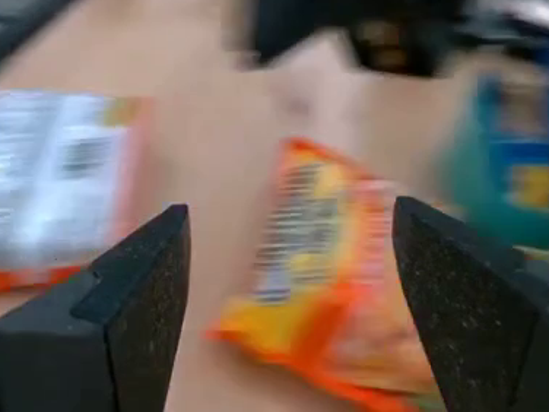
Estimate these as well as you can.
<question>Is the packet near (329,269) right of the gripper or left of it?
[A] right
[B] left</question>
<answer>A</answer>
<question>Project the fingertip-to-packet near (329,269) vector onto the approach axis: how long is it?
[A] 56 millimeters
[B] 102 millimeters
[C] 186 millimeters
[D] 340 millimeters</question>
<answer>B</answer>
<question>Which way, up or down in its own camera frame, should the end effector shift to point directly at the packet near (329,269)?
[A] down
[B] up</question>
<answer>A</answer>
